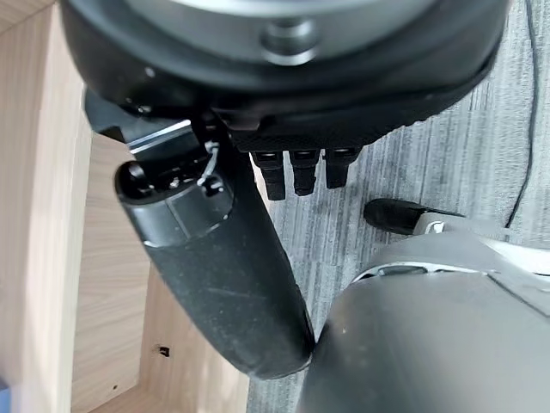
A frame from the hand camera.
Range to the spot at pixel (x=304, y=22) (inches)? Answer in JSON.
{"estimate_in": 1.4}

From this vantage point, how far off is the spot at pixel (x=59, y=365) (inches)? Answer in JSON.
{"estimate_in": 11.5}

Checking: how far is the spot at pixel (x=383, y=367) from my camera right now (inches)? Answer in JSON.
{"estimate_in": 2.6}

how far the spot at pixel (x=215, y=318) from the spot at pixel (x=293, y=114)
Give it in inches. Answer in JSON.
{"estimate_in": 2.2}

